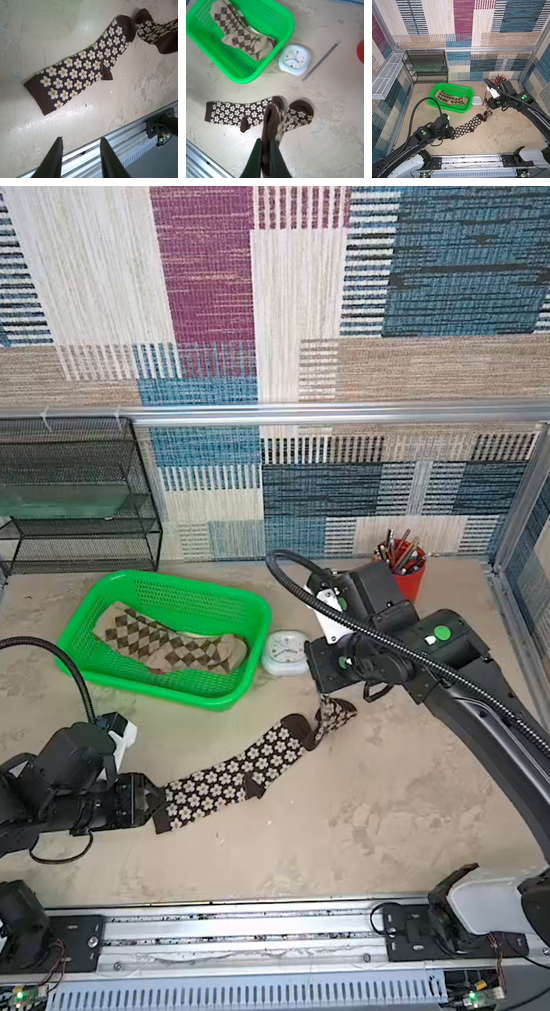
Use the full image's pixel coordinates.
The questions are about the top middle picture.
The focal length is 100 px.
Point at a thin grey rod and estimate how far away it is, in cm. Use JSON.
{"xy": [322, 60], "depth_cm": 35.6}
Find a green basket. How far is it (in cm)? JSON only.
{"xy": [242, 80], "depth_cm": 29.7}
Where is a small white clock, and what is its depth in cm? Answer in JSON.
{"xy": [294, 59], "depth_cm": 34.5}
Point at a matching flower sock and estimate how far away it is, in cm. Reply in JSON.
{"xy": [293, 119], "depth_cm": 32.3}
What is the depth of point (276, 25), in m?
0.367
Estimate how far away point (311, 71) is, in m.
0.356
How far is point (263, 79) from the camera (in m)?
0.388
